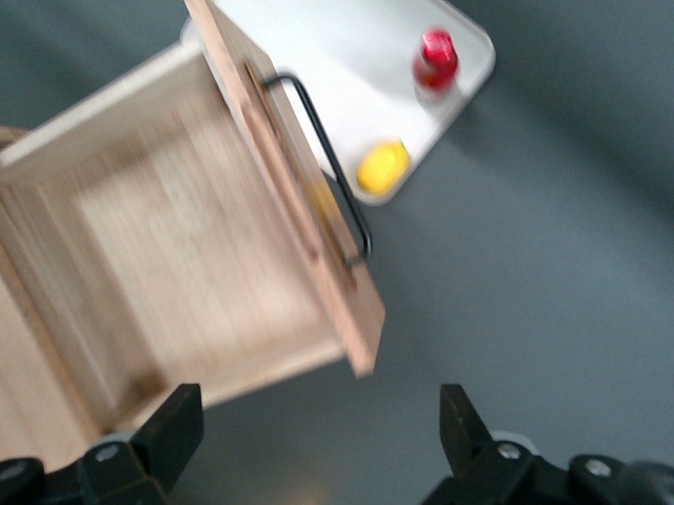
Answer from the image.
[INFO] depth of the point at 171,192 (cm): 39.9
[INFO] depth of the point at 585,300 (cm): 57.0
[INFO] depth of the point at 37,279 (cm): 37.4
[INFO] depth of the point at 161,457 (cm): 11.3
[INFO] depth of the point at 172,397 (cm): 13.1
